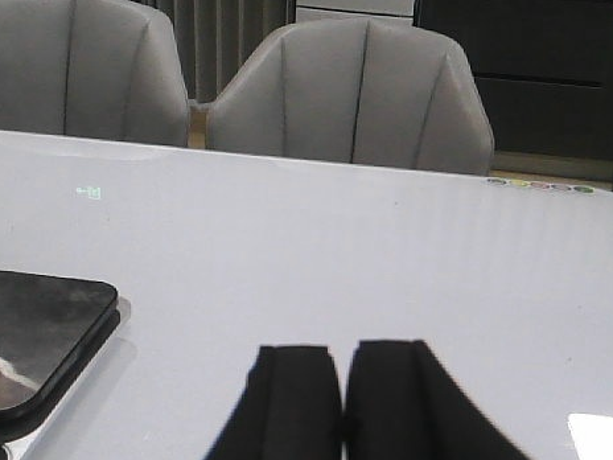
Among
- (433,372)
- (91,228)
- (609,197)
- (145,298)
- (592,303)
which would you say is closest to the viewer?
(433,372)

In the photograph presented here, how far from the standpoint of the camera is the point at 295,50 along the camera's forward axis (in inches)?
45.19

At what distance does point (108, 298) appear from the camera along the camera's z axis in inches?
17.59

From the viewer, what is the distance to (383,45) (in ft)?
3.75

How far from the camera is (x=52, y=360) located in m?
0.38

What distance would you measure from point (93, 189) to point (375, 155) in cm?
56.0

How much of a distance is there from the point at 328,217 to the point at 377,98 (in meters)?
0.50

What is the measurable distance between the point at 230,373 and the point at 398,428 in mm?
357

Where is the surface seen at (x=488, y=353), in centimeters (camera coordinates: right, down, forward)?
(13.5, 9.1, 48.1)

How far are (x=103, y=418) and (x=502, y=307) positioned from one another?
1.069ft

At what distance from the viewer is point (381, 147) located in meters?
1.15

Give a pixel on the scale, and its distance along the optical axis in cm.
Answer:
(1, 341), 39.6 cm

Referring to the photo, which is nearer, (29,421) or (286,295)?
(29,421)

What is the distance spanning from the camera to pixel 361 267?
598mm

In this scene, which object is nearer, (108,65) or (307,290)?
(307,290)

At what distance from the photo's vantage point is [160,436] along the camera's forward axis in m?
0.38

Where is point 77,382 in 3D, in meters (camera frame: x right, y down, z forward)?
(-0.135, 0.090, 0.392)

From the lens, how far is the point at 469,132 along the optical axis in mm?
1023
